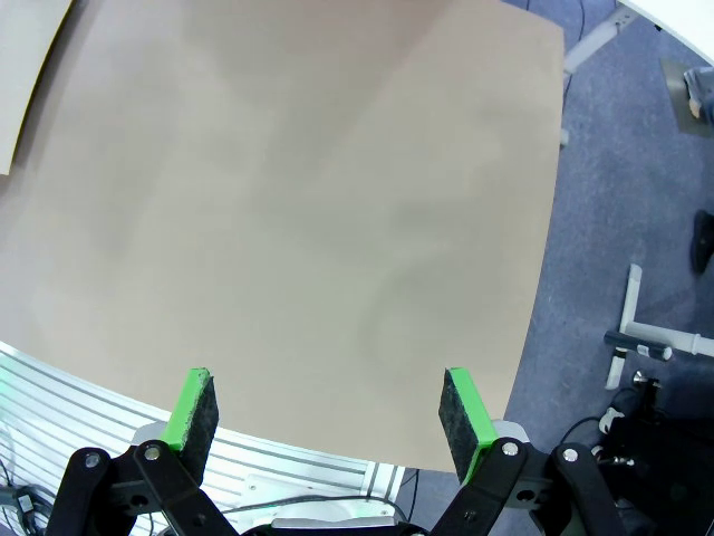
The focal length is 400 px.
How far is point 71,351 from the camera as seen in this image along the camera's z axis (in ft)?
1.350

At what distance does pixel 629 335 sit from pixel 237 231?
58.80 inches

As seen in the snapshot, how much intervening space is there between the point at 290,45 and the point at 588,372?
1.506 m

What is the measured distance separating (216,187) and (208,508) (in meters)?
0.393

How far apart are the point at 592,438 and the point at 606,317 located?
50.3 cm

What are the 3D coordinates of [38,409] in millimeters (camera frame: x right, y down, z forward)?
(-584, 244, 542)

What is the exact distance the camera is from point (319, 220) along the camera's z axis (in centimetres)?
42.3

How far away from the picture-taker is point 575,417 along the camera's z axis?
1.362 m

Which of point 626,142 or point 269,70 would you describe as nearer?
point 269,70

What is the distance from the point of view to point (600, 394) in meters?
1.368

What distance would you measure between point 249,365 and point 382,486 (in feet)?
1.075

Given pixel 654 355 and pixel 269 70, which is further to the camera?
pixel 654 355

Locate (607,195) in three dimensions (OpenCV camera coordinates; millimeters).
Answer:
(987, -315, 1362)

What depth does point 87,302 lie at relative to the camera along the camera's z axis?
1.349 feet

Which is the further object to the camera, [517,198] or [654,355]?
[654,355]

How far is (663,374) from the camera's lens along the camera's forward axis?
54.57 inches

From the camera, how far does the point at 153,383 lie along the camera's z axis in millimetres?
418

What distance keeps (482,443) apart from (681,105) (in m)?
2.203

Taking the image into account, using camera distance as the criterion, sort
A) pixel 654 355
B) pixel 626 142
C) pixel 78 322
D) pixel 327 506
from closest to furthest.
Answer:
pixel 78 322 < pixel 327 506 < pixel 654 355 < pixel 626 142

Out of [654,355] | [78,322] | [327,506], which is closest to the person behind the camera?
[78,322]

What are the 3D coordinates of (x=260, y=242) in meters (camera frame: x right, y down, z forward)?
(-0.104, -0.035, 0.421)

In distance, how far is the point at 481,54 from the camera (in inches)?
16.89

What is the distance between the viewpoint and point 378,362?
43.1cm
